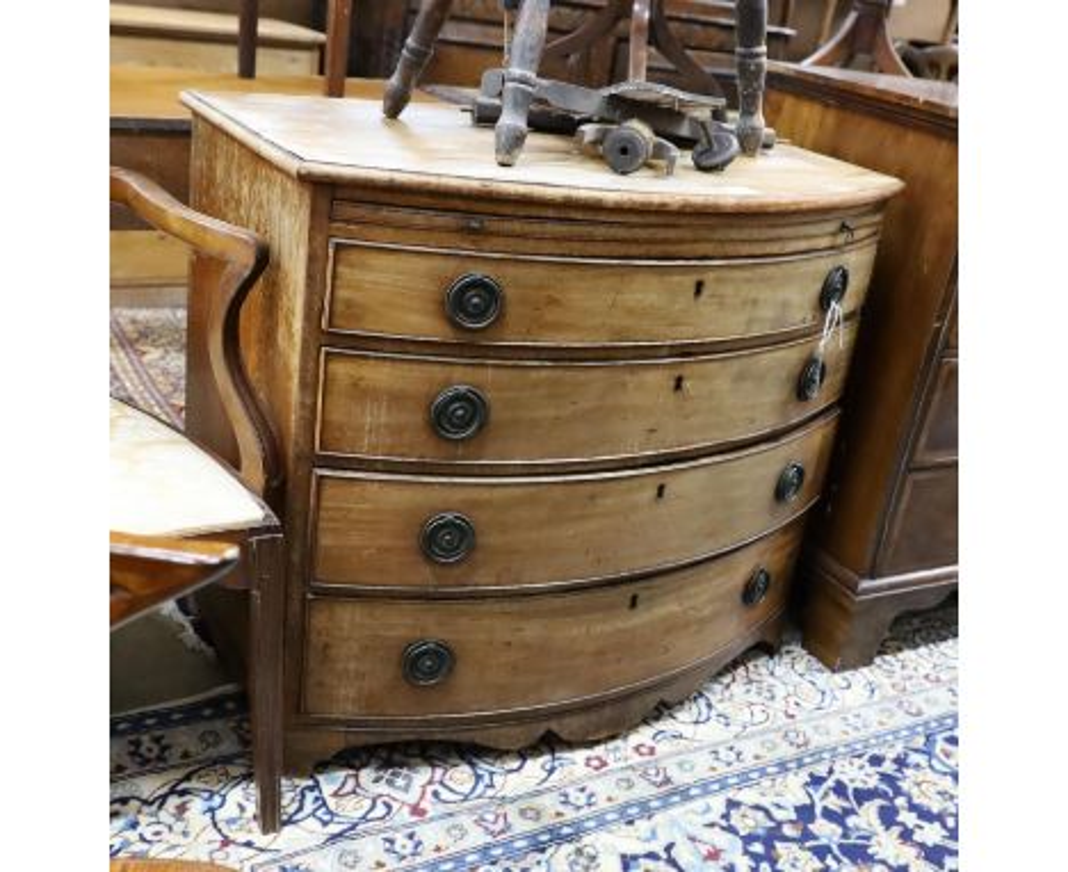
[INFO] extra depth of the point at (843, 738) over the wooden chair @ (201, 491) (m): 0.53
[INFO] distance between the wooden chair @ (201, 491) and the point at (551, 366) (m): 0.45
[INFO] distance from camera to the mahogany chest of drawers @ (523, 409) (m): 2.04
[INFO] lens-to-wooden drawer front @ (587, 295) distance (m): 2.00
[INFO] measured depth of the point at (763, 731) (m): 2.48
[INFO] the point at (868, 688) distance from lens (m): 2.66
[INFO] distance between the mahogany chest of drawers @ (523, 409) and the wooden drawer front @ (587, 295) (m): 0.16
[INFO] measured depth of the point at (551, 366) (m): 2.03
